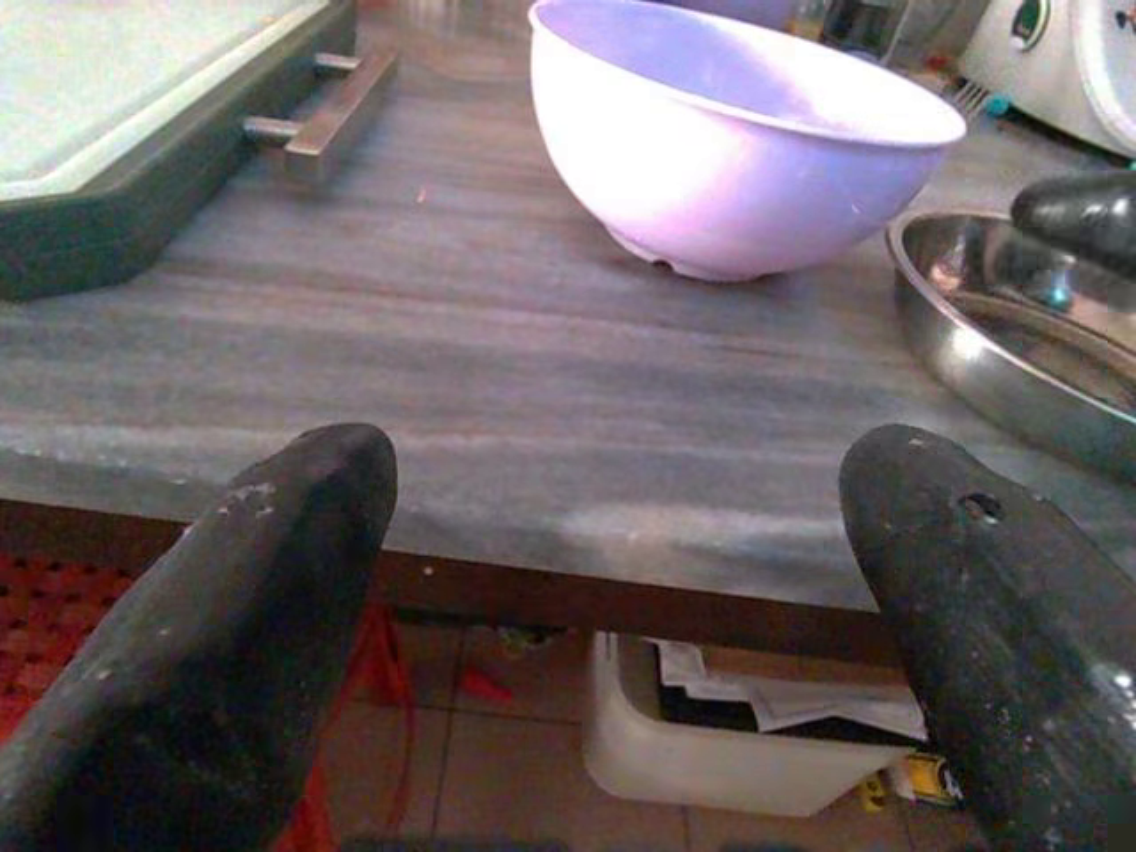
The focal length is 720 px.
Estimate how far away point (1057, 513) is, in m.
0.072
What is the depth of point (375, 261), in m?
0.210
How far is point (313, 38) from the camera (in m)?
0.302
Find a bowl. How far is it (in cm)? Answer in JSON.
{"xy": [746, 142], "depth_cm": 18.1}
